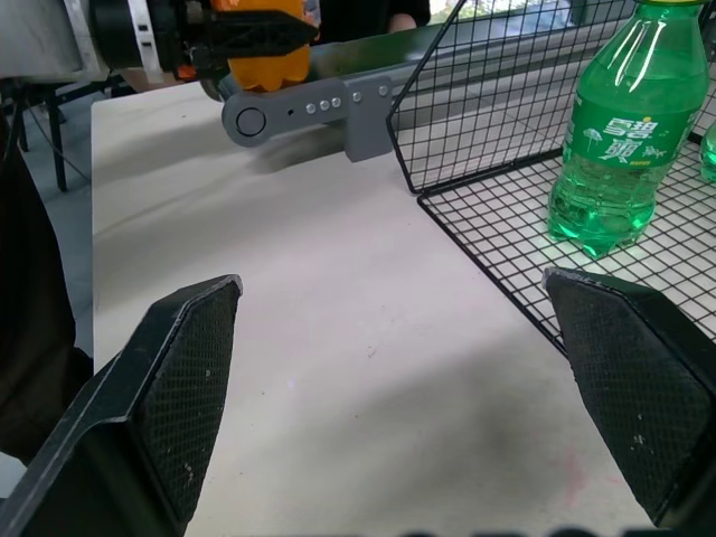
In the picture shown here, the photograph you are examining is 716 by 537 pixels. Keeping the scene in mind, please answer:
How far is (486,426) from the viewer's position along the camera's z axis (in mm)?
202

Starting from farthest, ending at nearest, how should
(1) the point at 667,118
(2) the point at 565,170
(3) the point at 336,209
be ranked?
(3) the point at 336,209 → (2) the point at 565,170 → (1) the point at 667,118

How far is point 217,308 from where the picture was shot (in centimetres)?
8.7

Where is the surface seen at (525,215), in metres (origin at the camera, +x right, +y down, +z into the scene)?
(0.126, -0.037, 0.320)

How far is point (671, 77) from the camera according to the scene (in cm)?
21.4

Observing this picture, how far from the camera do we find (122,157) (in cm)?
42.3

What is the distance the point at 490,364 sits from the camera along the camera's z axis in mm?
227

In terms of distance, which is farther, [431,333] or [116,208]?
[116,208]

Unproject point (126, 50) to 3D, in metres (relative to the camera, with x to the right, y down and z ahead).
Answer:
(-0.138, -0.132, 0.268)

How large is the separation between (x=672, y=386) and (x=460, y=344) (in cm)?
17.6

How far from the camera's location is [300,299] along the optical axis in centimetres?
26.8

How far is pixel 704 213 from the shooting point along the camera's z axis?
12.04 inches

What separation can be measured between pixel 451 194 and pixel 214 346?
28.7 centimetres

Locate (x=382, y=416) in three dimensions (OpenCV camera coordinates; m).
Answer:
(0.014, 0.071, 0.209)

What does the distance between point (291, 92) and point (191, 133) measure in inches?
6.64

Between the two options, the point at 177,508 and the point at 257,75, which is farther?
the point at 257,75

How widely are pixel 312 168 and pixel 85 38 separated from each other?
0.182 m

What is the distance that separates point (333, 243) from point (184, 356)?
238 mm

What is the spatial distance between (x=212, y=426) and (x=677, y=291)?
0.278 m

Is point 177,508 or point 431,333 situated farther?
point 431,333

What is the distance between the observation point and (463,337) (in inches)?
9.48

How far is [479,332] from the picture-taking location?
0.795 feet

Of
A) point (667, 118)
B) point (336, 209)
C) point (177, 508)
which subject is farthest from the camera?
point (336, 209)
